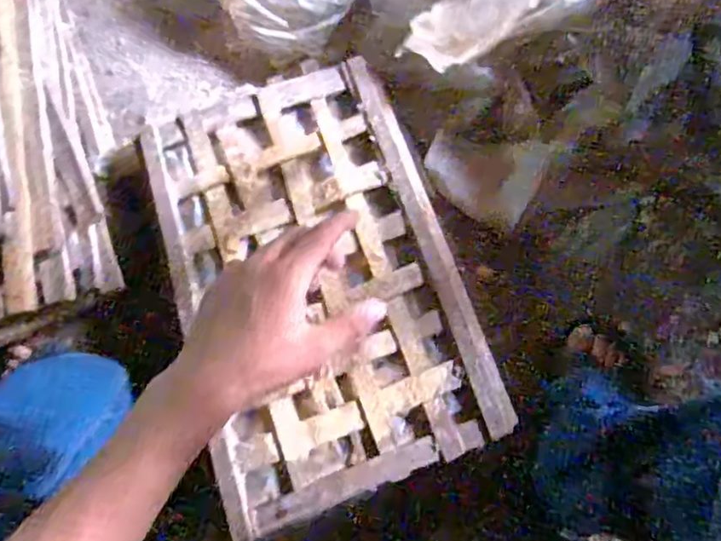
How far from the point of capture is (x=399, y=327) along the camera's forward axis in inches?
30.09

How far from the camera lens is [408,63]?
34.26 inches

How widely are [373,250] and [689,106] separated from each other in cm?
42.7

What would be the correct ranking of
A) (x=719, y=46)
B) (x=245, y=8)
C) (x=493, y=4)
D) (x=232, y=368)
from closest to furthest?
(x=232, y=368)
(x=719, y=46)
(x=493, y=4)
(x=245, y=8)

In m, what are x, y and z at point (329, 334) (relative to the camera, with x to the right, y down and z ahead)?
(-0.019, 0.040, 0.417)

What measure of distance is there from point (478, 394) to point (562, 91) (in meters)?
0.414

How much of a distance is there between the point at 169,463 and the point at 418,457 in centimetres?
41.6

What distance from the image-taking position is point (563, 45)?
0.800 metres

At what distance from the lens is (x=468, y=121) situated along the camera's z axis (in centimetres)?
86.2

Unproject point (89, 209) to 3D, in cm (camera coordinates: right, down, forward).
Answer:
(-33.1, -7.8, 80.0)

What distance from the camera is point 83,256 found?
0.805 m

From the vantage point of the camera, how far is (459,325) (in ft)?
2.453

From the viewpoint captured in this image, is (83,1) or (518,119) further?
(83,1)

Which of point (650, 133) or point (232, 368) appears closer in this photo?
point (232, 368)

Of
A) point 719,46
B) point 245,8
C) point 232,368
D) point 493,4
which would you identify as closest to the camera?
point 232,368

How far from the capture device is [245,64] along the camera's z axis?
3.177ft

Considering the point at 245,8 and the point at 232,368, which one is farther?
the point at 245,8

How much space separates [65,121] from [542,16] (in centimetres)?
63.6

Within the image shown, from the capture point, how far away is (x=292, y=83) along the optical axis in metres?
0.879

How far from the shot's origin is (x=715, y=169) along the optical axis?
70.2 cm

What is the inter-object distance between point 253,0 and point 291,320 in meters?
0.705

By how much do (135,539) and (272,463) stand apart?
39.9 centimetres

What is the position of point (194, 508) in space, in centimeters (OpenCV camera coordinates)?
(-17.3, 25.0, 71.4)
